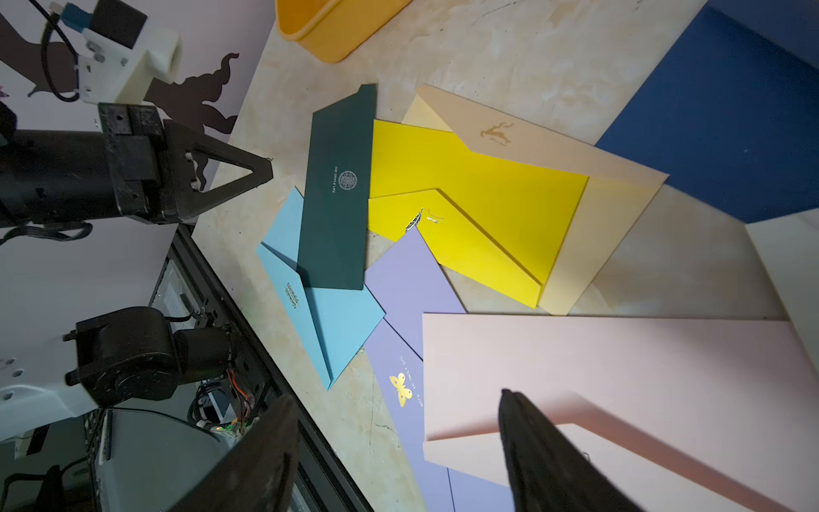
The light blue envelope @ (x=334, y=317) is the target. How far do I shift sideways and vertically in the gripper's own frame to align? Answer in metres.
left by 0.075 metres, down by 0.120 metres
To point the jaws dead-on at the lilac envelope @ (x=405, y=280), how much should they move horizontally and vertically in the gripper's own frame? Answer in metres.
right by 0.004 metres, down by 0.062 metres
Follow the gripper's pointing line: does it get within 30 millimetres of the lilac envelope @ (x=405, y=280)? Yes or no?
no
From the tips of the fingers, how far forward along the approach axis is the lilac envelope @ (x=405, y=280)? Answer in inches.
6.7 inches
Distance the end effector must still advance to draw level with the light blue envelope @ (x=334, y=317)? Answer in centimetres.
18.9 centimetres
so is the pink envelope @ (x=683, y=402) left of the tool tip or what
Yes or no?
no
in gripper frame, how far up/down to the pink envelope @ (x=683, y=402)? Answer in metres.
down by 0.061 metres
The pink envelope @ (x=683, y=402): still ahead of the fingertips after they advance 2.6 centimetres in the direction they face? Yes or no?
yes
